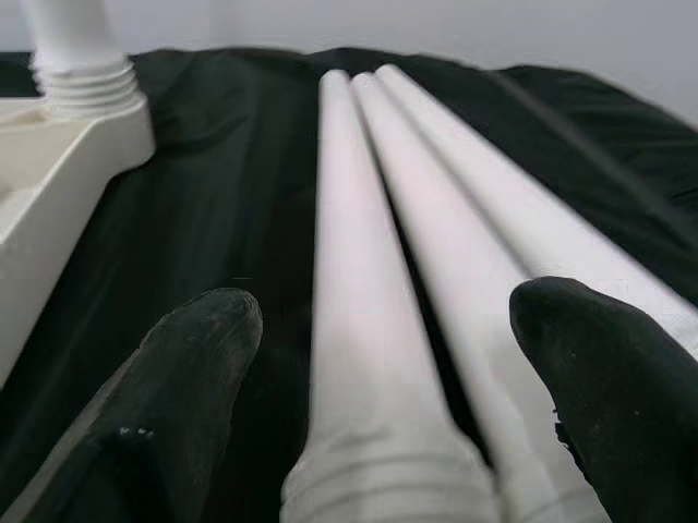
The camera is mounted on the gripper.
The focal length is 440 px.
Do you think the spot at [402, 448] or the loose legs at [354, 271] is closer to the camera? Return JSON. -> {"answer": "spot at [402, 448]"}
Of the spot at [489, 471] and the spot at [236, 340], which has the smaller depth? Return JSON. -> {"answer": "spot at [236, 340]"}
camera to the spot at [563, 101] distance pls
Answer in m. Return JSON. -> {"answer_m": 0.424}
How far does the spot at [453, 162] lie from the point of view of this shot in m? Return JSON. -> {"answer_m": 0.242}
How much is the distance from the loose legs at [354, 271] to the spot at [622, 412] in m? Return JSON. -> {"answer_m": 0.110}
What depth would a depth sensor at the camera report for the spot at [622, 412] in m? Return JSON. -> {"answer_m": 0.066}
